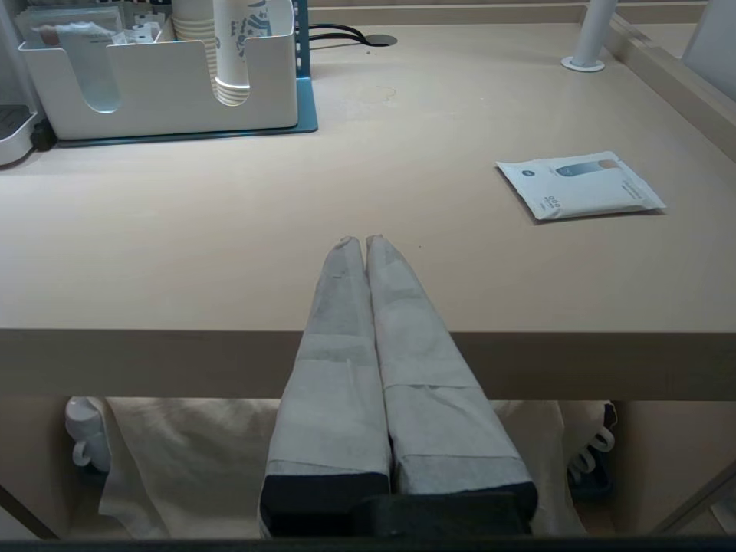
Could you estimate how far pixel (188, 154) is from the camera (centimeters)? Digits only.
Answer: 53.4
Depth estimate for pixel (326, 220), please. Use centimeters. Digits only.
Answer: 45.4
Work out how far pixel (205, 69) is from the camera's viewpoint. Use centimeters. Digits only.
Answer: 51.2
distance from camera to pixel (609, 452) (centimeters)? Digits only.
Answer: 76.2
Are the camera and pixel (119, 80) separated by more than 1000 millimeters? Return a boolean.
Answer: false
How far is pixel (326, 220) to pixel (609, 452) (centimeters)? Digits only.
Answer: 58.6
